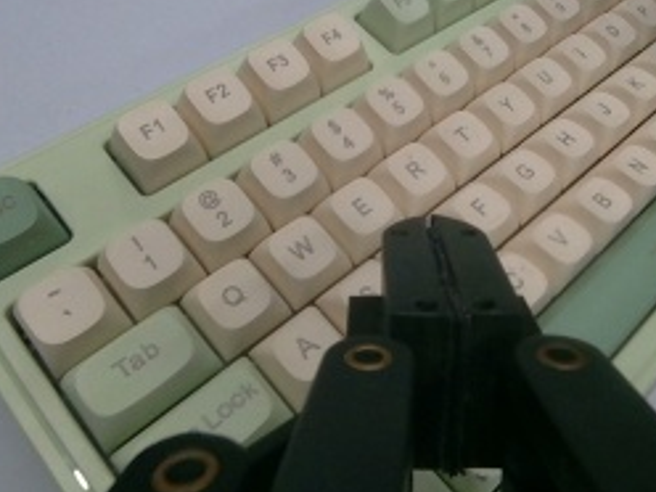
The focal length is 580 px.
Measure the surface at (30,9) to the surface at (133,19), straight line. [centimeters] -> 3.8 centimetres
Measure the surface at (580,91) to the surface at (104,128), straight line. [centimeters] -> 14.0 centimetres
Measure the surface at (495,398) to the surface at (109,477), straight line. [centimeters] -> 7.8 centimetres
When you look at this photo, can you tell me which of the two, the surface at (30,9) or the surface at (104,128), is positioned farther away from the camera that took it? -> the surface at (30,9)
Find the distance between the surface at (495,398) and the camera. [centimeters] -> 7.4 centimetres
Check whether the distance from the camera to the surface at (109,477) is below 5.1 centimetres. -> no
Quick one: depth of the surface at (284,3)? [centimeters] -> 22.8 centimetres
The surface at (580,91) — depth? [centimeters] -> 17.4 centimetres
